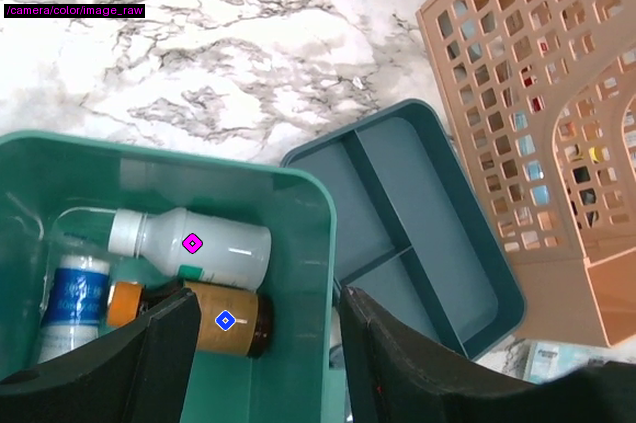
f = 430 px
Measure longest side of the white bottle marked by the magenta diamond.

about 0.097 m

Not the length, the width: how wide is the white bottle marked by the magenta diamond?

about 0.041 m

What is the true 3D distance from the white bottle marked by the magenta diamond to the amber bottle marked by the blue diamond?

about 0.052 m

